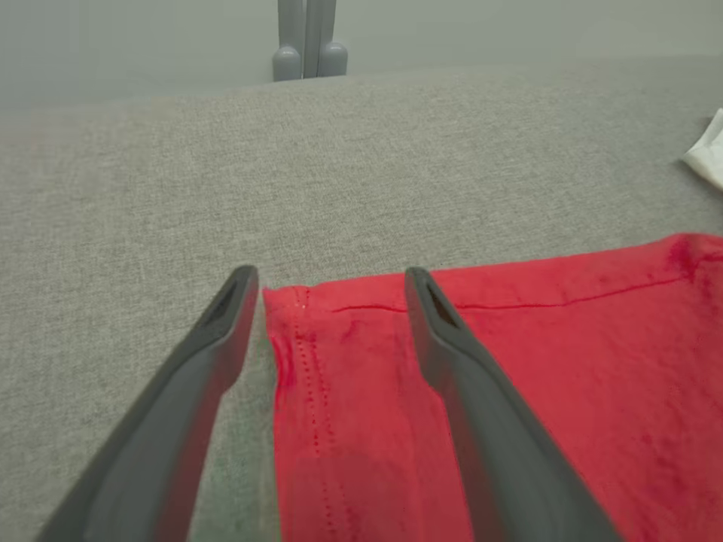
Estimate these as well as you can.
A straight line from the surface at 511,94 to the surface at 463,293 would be 6.6 in long.
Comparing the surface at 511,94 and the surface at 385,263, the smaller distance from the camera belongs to the surface at 385,263.
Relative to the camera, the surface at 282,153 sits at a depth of 7.3 in.
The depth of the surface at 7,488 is 3.7 in.
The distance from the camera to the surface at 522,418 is 2.6 in.
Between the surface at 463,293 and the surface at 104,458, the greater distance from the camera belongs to the surface at 463,293.
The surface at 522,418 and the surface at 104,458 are 2.7 in apart.
